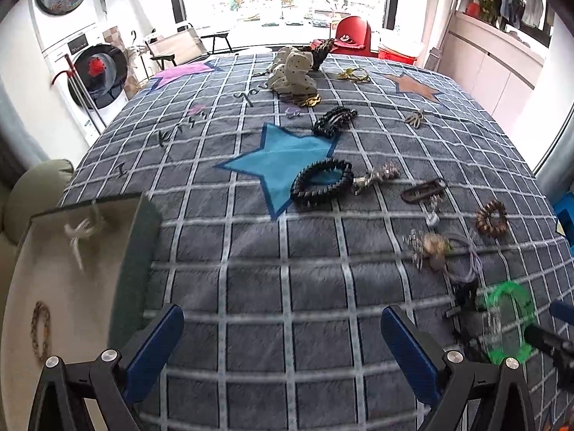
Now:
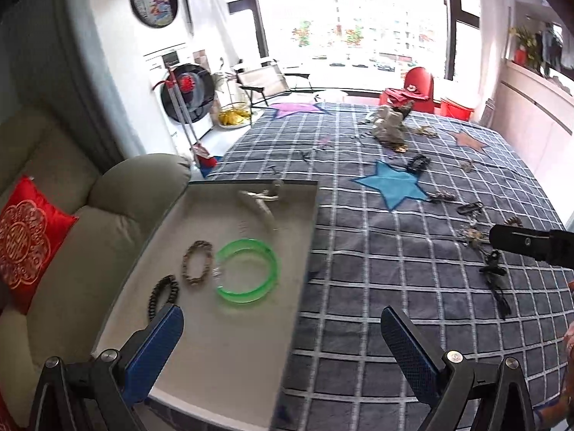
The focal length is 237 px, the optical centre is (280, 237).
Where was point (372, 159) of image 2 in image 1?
[260, 124]
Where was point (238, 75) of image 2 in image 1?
[150, 46]
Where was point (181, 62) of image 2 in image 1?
[90, 44]
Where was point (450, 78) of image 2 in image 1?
[390, 27]
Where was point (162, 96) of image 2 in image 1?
[69, 86]
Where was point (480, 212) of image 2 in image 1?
[443, 197]
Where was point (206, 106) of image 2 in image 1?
[122, 85]
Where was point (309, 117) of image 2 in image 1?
[193, 79]
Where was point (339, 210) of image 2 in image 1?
[185, 230]
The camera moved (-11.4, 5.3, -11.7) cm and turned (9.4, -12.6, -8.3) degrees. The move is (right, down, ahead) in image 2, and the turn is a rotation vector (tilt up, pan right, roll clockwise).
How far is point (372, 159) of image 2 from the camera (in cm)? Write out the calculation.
In image 1: (260, 124)
Lens distortion: too large to triangulate
Depth by eye: about 38.2 cm
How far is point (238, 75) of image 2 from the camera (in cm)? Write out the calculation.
In image 1: (150, 46)
Lens distortion: too large to triangulate
Depth by eye: about 140.8 cm
